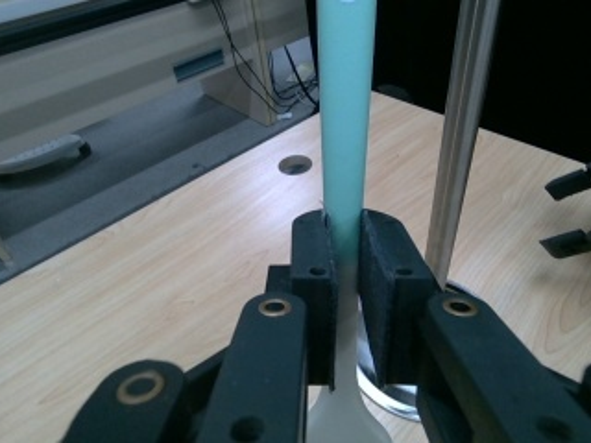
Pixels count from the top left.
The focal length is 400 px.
Seen from the camera, pixel (x=494, y=222) lies at a depth of 45.7 centimetres.
Compared with the handle @ (x=344, y=130), pixel (x=172, y=126) is farther from the lens by 189.0 centimetres.
Pixel (x=276, y=311) has a depth from the camera of 7.2 centimetres.
Pixel (x=100, y=274) sits 46.1 centimetres from the camera.
A string stretched from pixel (x=403, y=381) to the handle @ (x=344, y=130) would measure 5.4 centimetres.
Of pixel (x=309, y=181) and pixel (x=403, y=381), nearest the camera position is pixel (x=403, y=381).
The estimated depth of pixel (x=80, y=213) from the camera is 153.8 centimetres.
As the crow flies, pixel (x=309, y=181) to pixel (x=494, y=222) is 23.6 centimetres.
